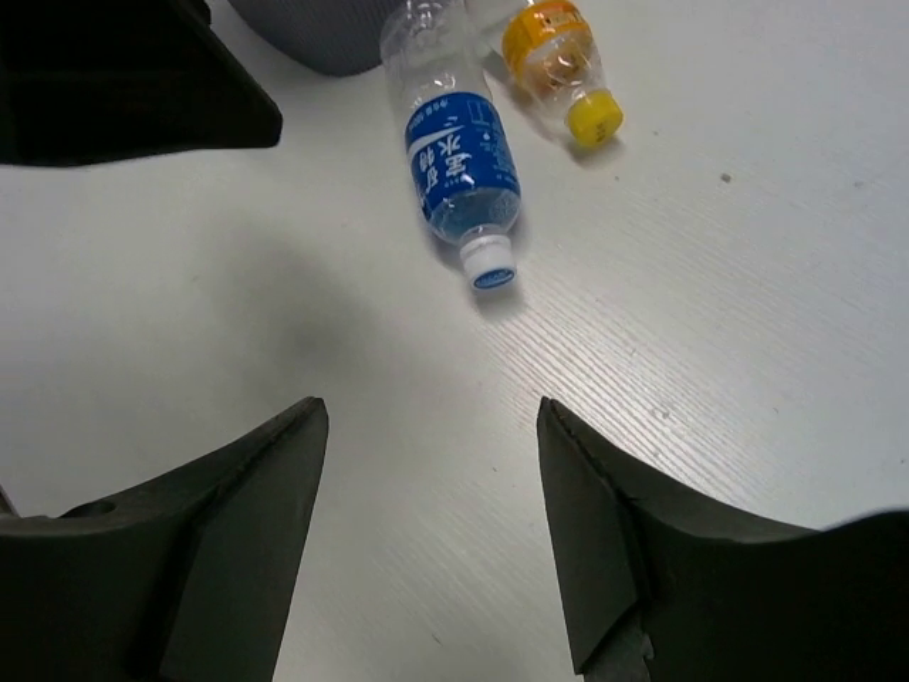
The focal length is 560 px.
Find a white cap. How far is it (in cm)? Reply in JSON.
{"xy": [487, 259], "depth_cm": 33.6}
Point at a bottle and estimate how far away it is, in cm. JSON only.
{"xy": [459, 155], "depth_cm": 32.6}
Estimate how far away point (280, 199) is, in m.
0.42
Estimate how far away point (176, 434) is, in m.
0.38
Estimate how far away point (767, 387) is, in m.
0.31
